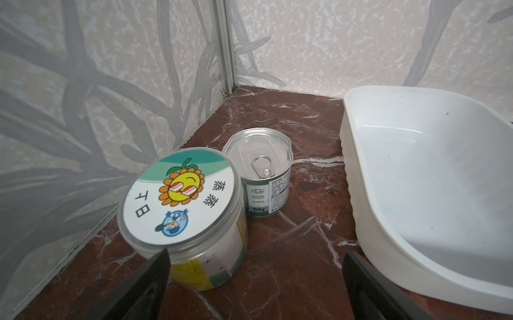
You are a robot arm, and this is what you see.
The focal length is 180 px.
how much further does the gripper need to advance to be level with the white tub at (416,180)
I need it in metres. Around 0.131 metres forward.
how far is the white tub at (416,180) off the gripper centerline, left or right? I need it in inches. Should be 8.1 inches to the right.
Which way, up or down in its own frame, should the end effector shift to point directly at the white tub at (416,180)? Move the gripper down.
